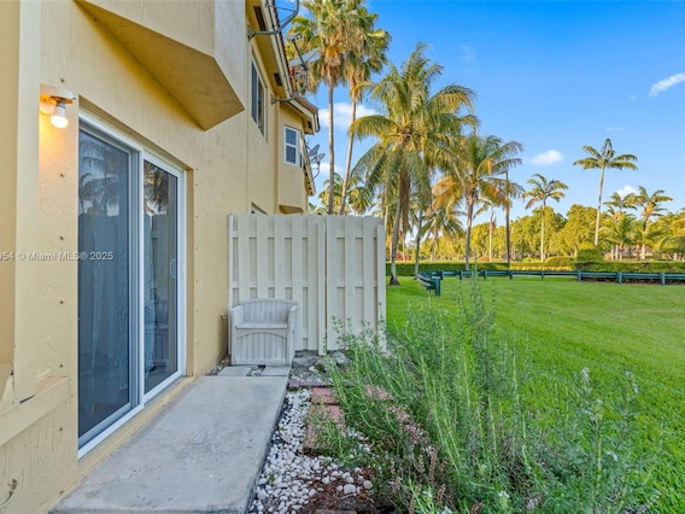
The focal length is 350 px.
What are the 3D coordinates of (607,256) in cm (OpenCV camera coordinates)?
(3555, -9, 4629)

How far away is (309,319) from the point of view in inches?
206

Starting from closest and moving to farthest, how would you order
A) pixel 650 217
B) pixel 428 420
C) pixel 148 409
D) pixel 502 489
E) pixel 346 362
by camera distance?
pixel 502 489
pixel 428 420
pixel 148 409
pixel 346 362
pixel 650 217

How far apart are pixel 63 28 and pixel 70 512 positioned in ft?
9.07

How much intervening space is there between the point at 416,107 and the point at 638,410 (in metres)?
17.2

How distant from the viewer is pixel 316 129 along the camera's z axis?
12701mm

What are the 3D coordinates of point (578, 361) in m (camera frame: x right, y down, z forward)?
(3.35, 1.48, 4.90)

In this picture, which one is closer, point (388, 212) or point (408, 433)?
point (408, 433)

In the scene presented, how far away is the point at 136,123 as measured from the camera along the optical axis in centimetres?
284

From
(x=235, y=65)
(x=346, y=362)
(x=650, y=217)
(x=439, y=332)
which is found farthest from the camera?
(x=650, y=217)

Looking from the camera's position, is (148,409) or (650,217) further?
(650,217)

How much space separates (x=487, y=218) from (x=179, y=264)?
5445cm

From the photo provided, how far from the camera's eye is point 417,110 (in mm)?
16273

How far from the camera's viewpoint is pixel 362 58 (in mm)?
16946

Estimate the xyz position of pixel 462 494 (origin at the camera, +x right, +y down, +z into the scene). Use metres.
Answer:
(0.55, 1.08, 1.58)

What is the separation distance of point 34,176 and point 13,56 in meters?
0.54

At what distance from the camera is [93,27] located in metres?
2.35

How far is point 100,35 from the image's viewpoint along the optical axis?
243 centimetres

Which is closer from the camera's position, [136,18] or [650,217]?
[136,18]

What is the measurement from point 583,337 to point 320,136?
20.5 metres

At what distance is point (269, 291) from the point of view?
17.2 feet

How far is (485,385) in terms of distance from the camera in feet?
6.85

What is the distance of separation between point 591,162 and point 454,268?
1759 cm
